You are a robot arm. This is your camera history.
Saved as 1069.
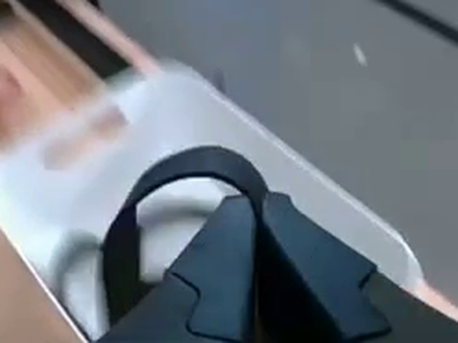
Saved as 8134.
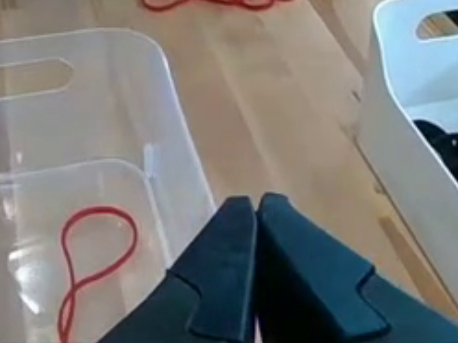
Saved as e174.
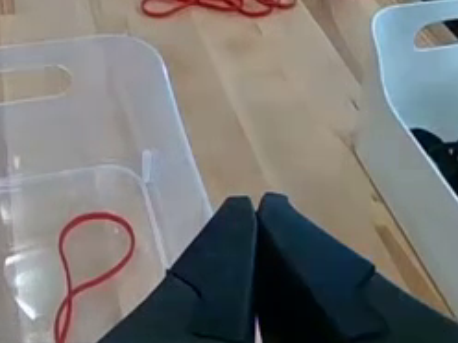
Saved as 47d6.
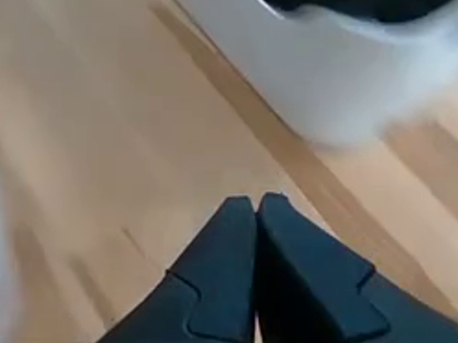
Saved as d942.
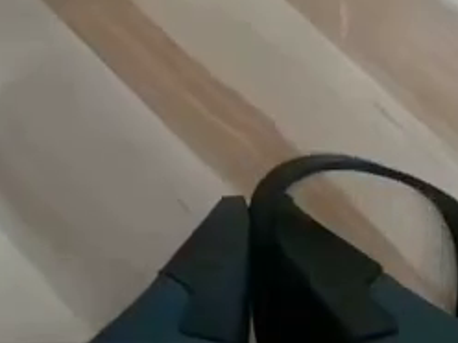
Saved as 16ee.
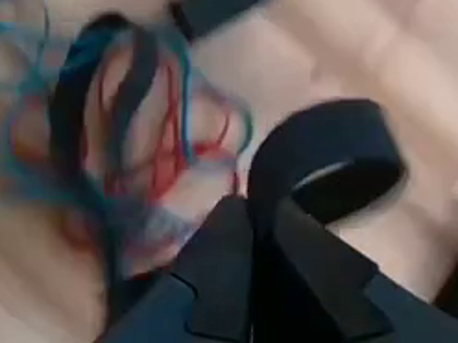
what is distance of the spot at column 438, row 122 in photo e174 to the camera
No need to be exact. 37 centimeters
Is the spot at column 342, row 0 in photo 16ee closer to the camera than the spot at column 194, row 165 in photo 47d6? No
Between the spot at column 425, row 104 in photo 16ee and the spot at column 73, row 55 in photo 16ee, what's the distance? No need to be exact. 17 centimeters
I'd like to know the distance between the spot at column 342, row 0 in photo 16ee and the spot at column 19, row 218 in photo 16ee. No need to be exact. 18 centimeters
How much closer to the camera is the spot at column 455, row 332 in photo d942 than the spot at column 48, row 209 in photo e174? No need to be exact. 24 centimeters
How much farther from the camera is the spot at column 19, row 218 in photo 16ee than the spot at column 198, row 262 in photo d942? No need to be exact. 17 centimeters
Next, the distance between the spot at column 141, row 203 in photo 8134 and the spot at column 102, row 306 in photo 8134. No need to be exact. 6 centimeters
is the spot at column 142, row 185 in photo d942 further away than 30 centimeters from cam No
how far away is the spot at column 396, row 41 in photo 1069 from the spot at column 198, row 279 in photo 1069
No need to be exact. 192 centimeters
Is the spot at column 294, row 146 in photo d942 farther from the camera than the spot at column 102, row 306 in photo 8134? No
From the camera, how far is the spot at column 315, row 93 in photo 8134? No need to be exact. 38 centimeters
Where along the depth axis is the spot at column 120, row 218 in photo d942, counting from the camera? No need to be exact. 14 centimeters
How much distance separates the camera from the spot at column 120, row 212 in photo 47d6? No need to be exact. 23 centimeters
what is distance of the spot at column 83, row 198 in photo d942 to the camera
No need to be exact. 14 centimeters
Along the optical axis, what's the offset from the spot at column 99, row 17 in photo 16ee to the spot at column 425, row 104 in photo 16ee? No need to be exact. 6 centimeters
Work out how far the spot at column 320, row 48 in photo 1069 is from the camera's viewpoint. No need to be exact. 185 centimeters
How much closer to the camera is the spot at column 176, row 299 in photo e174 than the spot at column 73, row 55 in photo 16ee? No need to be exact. 18 centimeters
